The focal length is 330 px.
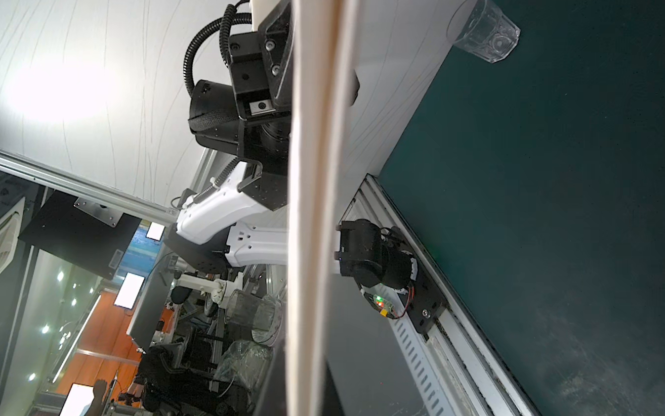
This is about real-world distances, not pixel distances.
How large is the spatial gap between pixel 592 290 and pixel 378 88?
0.520 metres

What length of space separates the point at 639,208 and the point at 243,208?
436mm

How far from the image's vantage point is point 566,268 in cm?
41.3

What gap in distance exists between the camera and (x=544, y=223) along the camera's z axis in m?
0.448

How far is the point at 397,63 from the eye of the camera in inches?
28.96

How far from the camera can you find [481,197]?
539 mm

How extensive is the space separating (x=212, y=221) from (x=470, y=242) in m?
0.384

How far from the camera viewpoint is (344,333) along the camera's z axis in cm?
72.3

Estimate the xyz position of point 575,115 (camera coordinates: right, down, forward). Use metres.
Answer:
(0.306, -0.113, 0.454)

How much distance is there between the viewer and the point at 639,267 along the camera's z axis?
1.182 ft

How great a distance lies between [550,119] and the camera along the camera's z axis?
48.2cm

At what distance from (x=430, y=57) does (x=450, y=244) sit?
0.412m

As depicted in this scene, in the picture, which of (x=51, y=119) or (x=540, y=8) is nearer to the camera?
(x=540, y=8)

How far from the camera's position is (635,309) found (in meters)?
0.354

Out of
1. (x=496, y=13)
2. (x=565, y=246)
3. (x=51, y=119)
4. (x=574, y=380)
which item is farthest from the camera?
(x=51, y=119)

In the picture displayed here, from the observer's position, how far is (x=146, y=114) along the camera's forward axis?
67.0 centimetres

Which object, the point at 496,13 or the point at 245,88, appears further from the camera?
the point at 496,13

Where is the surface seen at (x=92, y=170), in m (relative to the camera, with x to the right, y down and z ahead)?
(-0.554, -0.080, 0.705)

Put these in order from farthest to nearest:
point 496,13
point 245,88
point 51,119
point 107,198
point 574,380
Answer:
point 107,198
point 51,119
point 496,13
point 574,380
point 245,88

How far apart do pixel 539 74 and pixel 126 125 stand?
77.5 centimetres

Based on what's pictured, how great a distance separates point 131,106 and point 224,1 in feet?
0.944

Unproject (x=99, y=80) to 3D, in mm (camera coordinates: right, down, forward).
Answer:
(-486, -246, 618)

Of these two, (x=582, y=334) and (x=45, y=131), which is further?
(x=45, y=131)
